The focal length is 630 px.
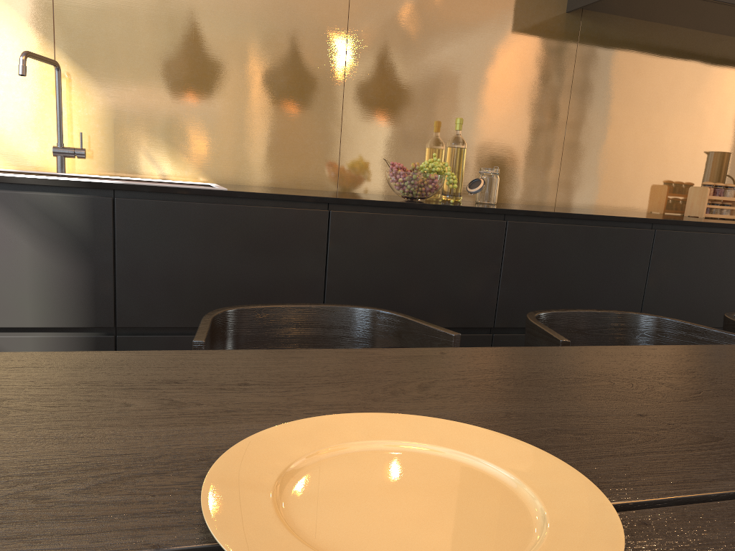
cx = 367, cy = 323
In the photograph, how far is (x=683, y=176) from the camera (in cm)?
320

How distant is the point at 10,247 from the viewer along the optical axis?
1.74 m

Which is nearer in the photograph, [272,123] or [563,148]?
[272,123]

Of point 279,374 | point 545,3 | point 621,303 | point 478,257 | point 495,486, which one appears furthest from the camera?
point 545,3

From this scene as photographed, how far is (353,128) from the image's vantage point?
265 centimetres

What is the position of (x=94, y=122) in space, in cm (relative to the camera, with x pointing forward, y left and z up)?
(236, 101, 75)

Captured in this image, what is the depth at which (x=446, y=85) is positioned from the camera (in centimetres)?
272

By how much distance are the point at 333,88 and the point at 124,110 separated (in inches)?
32.0

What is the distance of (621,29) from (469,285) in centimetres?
163

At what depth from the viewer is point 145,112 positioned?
2397mm

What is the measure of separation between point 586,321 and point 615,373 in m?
0.61

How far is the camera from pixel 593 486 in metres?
0.59

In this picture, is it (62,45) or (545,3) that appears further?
(545,3)

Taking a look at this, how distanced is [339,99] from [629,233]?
4.13 ft

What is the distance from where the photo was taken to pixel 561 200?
3.02 m

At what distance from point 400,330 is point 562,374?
1.50 feet

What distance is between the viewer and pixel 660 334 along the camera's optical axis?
63.3 inches

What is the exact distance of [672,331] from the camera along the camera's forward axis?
1.59 m

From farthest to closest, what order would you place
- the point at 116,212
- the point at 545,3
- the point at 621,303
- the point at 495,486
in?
1. the point at 545,3
2. the point at 621,303
3. the point at 116,212
4. the point at 495,486

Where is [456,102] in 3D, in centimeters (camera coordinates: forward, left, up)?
(275, -39, 96)

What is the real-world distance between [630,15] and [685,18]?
0.79 ft

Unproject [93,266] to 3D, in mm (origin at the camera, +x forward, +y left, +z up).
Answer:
(1817, 784, 162)

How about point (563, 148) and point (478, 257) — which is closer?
point (478, 257)
